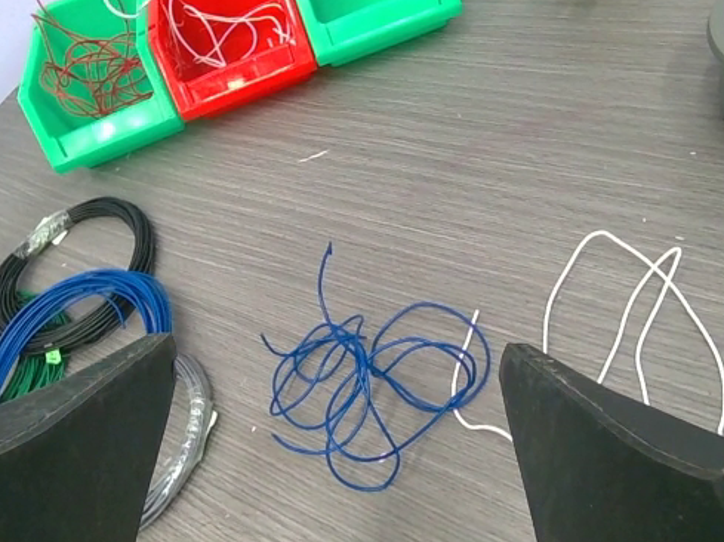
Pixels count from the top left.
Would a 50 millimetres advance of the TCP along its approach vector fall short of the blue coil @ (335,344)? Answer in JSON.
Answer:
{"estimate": true}
